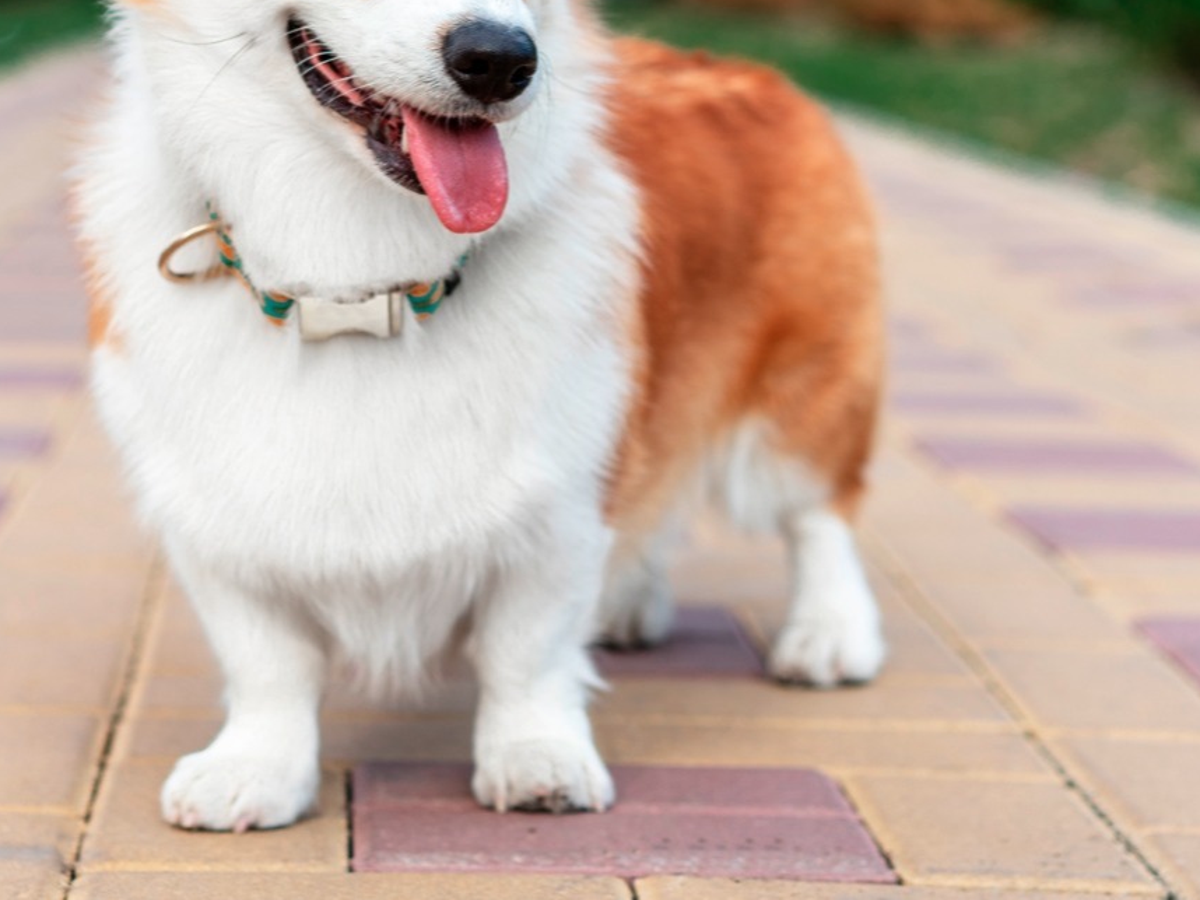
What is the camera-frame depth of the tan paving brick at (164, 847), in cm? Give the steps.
Edges: (94, 816), (346, 816)
Actual span parallel to the image plane ≈ 30.0 cm
Span in pixels = 346 − 94 = 252 px
Focal length ≈ 2130 px
Distance = focal length × actual span ÷ span in pixels = 2130 × 30.0 ÷ 252 = 253.6 cm
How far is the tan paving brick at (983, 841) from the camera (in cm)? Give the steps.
Edges: (844, 782), (1158, 891)
Actual span parallel to the image plane ≈ 40.7 cm
Span in pixels = √((1158 − 844)² + (891 − 782)²) = 332 px
Distance = focal length × actual span ÷ span in pixels = 2130 × 40.7 ÷ 332 = 261.1 cm
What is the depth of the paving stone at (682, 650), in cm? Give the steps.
Edges: (595, 655), (763, 655)
Actual span parallel to the image plane ≈ 26.7 cm
Span in pixels = 763 − 595 = 168 px
Distance = focal length × actual span ÷ span in pixels = 2130 × 26.7 ÷ 168 = 338.5 cm
